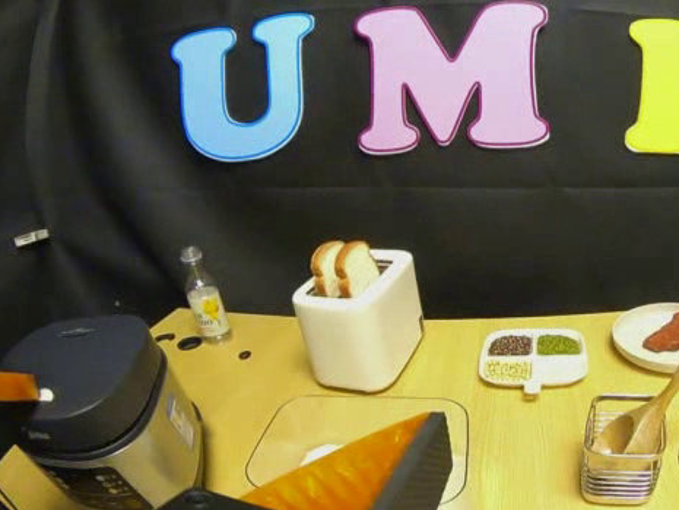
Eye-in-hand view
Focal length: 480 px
the spot at column 428, row 160 / the holder near column 624, row 469 distance: 0.674 meters.
the holder near column 624, row 469 or the spot at column 270, row 249 in front: The holder near column 624, row 469.
which nearer the spot at column 428, row 160 vs the spot at column 522, row 425: The spot at column 522, row 425.
depth of the spot at column 387, row 257: 0.739 meters.
distance camera to the spot at column 358, row 208: 0.902 meters.
lens-to-spot at column 253, row 387 distance: 0.711 meters.
distance from the spot at column 522, row 425 to the spot at column 270, row 249: 0.635 meters.
